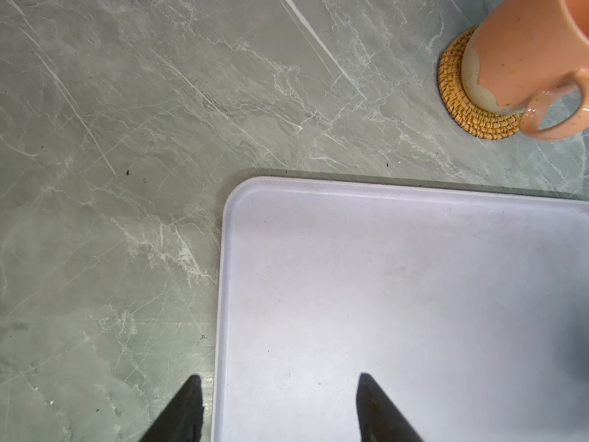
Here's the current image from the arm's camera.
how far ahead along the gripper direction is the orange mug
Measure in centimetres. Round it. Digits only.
16
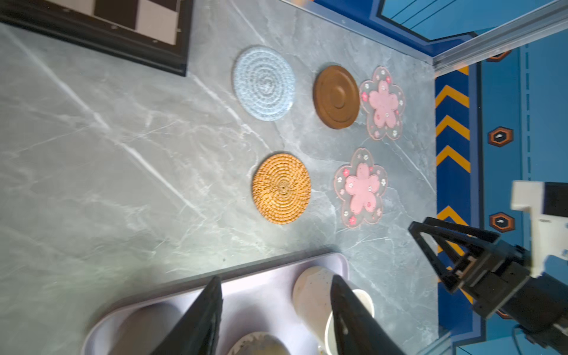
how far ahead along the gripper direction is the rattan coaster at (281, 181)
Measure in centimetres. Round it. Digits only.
22
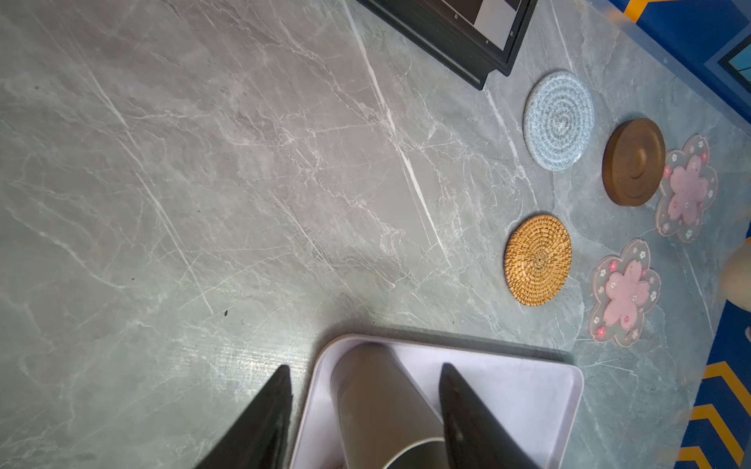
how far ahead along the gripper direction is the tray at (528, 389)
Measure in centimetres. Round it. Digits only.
16
